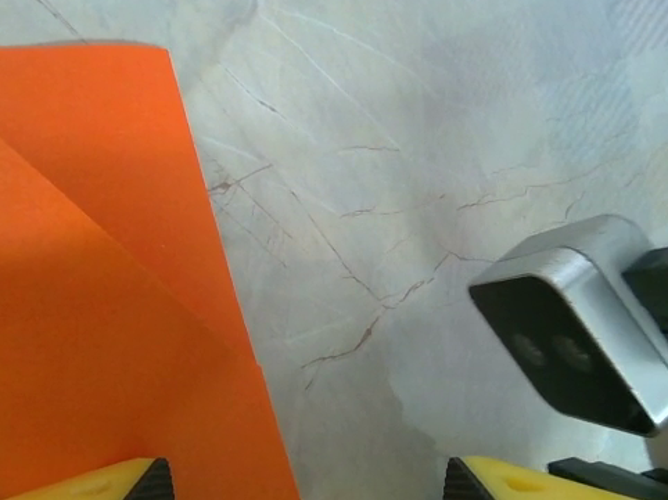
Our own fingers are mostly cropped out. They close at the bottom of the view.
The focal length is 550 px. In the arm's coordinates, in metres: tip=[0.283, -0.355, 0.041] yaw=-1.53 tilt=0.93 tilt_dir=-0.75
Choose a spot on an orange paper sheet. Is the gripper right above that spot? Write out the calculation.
Orange paper sheet: pixel (56, 333)
Spot straight below the gripper: (239, 470)
Gap right in the image ≈ -0.036 m
Gap up in the image ≈ 0.025 m
Image right, in the arm's axes = (cos(yaw), sin(yaw)) = (cos(-1.53), sin(-1.53)) = (0.041, -0.999)
Image up, in the arm's axes = (-sin(yaw), cos(yaw)) = (0.999, 0.041)
Move = gap right × image right + gap up × image up = -0.036 × (0.041, -0.999) + 0.025 × (0.999, 0.041) = (0.023, 0.037) m
Target = tip + move = (0.283, -0.355) + (0.023, 0.037) = (0.306, -0.318) m
Length of the move = √(0.023² + 0.037²) = 0.044 m
Lined up (within 0.02 m)? 0.044 ≥ 0.02, so no
